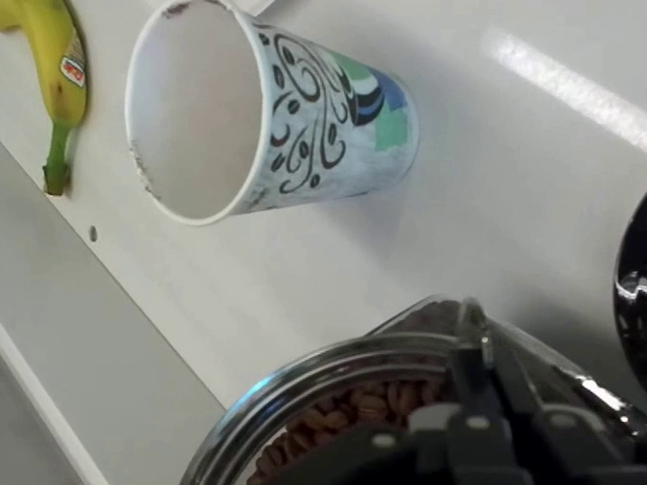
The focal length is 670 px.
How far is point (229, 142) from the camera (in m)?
0.294
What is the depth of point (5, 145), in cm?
61.5
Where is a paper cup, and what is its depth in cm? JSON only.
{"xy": [273, 126], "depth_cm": 23.9}
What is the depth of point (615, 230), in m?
0.275
